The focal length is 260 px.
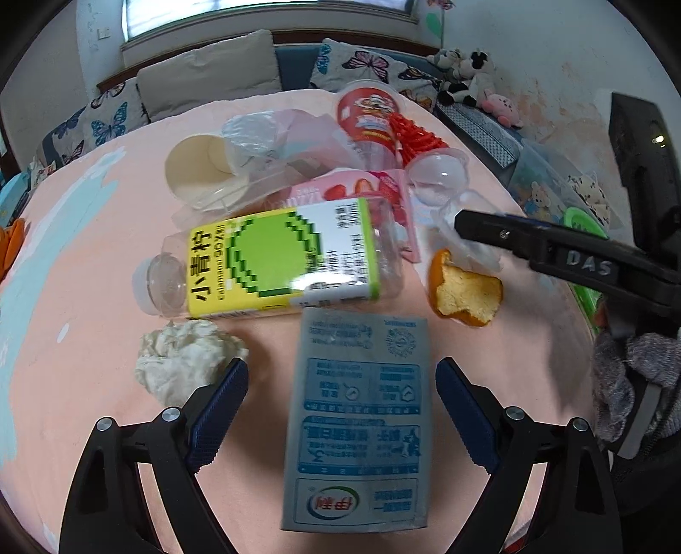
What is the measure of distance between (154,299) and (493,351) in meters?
0.229

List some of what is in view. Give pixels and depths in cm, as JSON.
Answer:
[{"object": "crumpled tissue", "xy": [187, 358], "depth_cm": 10.0}, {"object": "flattened grey milk carton", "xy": [362, 418], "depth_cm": 10.1}]

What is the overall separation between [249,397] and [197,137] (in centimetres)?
18.4

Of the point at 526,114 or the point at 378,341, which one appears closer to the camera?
the point at 378,341

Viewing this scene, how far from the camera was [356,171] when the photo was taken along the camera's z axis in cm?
17.3

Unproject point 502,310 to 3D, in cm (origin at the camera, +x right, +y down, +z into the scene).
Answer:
(13.2, 1.7, 18.4)

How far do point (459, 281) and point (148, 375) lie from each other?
0.196 m

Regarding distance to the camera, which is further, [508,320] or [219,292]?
[508,320]

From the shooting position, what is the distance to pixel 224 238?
0.125m

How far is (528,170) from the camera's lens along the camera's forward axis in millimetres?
645

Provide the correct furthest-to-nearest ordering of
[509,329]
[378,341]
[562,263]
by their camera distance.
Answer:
[509,329] → [378,341] → [562,263]

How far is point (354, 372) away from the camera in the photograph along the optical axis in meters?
0.111

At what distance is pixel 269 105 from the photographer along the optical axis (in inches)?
14.22

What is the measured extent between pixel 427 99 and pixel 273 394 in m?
1.322

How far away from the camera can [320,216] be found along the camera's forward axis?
0.409ft

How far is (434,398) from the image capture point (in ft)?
0.471

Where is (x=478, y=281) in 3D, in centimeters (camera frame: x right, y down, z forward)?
(10.0, -0.6, 17.0)

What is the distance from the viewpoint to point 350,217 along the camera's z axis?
0.123m
